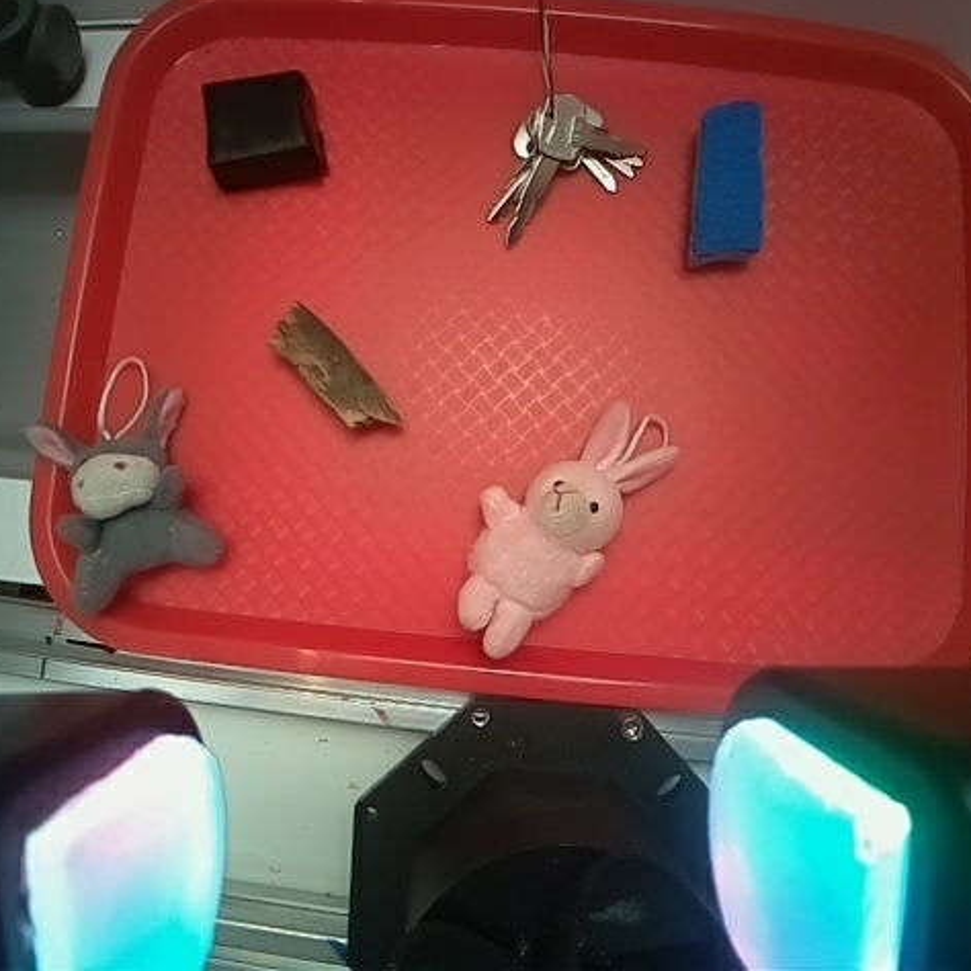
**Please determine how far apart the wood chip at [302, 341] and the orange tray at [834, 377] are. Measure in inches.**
Around 8.8 inches

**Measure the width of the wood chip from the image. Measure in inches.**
Around 0.8 inches

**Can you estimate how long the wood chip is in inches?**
Around 2.4 inches

